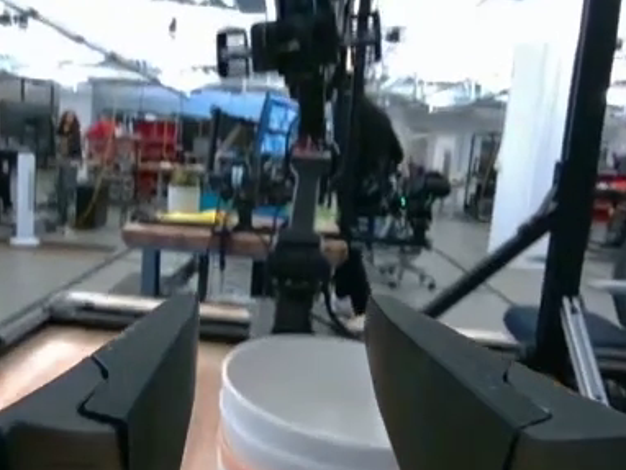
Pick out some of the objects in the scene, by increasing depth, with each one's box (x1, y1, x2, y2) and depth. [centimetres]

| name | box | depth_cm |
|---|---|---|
| wooden workbench | [121, 218, 347, 298] | 180.1 |
| white plant pot | [167, 185, 202, 213] | 218.4 |

